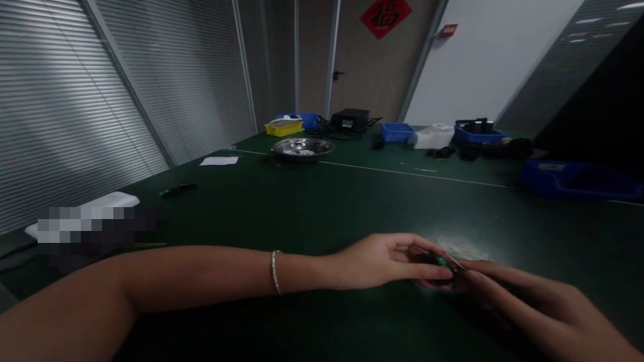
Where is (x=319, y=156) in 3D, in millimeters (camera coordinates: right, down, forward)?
(-10, -98, 636)

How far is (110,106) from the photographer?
3.394 ft

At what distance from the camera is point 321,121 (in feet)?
3.237

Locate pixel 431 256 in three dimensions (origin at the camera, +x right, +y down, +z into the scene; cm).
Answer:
(12.0, 11.3, 25.3)

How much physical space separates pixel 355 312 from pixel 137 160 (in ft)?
5.928

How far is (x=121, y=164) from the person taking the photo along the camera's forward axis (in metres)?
1.235

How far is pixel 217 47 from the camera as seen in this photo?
1577mm

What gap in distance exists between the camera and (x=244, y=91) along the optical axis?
80.18 inches

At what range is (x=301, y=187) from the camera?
1.821ft

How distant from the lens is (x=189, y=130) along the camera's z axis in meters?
1.585

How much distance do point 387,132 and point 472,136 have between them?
10.27 inches

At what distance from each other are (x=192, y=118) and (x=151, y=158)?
55.6 cm

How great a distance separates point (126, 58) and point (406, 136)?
5.145ft

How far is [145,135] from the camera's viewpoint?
4.198 feet

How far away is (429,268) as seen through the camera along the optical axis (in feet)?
0.755

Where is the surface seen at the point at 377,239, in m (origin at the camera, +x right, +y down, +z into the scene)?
(0.063, 0.091, 0.253)

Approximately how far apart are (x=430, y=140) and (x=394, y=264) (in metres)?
0.665

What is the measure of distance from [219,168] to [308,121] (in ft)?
1.942
